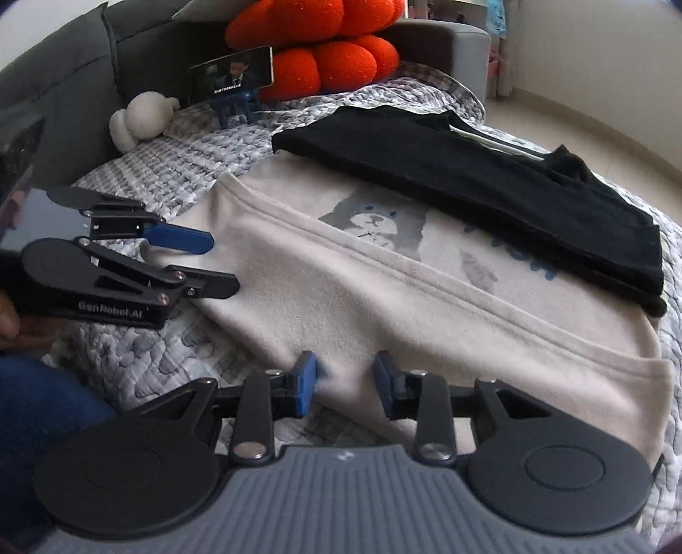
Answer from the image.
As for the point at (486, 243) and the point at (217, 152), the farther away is the point at (217, 152).
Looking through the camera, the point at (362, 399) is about 148 mm away.
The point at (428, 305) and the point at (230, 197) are 186 mm apart.
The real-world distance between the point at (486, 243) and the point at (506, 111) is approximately 1741 mm.
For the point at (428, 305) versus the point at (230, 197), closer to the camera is the point at (428, 305).
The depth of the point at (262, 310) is 188 mm.
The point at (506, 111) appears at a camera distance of 1429 mm.
